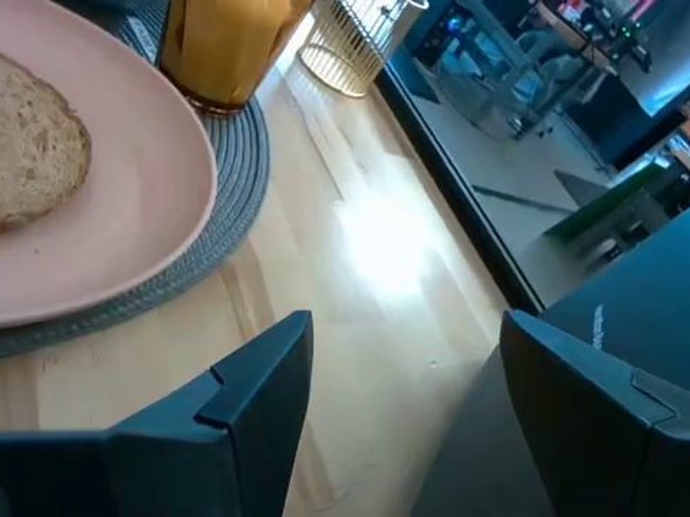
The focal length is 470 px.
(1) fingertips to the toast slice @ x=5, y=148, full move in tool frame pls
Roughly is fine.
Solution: left by 16 cm, up by 3 cm, forward by 10 cm
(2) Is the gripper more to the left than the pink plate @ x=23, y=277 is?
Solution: no
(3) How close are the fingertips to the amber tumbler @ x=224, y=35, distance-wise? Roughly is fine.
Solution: 24 cm
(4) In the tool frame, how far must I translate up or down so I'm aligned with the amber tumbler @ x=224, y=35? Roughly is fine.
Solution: up by 8 cm
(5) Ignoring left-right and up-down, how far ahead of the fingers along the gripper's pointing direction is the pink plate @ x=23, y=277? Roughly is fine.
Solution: 6 cm
